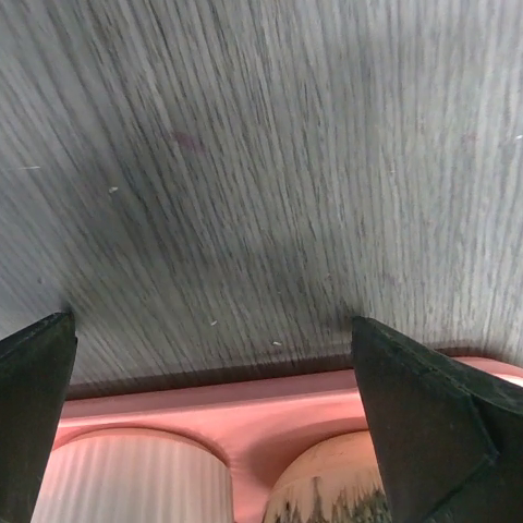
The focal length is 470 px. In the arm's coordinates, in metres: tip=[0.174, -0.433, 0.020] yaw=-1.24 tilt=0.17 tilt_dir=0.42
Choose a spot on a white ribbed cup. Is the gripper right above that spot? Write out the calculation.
White ribbed cup: at (129, 474)
Going straight down, the gripper lands at: (212, 318)
Gap right in the picture ≈ -0.030 m
Gap up in the picture ≈ -0.060 m
Picture right, in the arm's axes = (cos(yaw), sin(yaw)) = (cos(-1.24), sin(-1.24)) = (0.325, -0.946)
Picture up, in the arm's axes = (-sin(yaw), cos(yaw)) = (0.946, 0.325)
Move = gap right · picture right + gap up · picture up = -0.030 · (0.325, -0.946) + (-0.060) · (0.946, 0.325) = (-0.067, 0.009) m
Goal = tip + move = (0.174, -0.433) + (-0.067, 0.009) = (0.107, -0.424) m
Distance to move = √((-0.067)² + 0.009²) = 0.068 m
Lined up (within 0.02 m)? 0.068 ≥ 0.02, so no
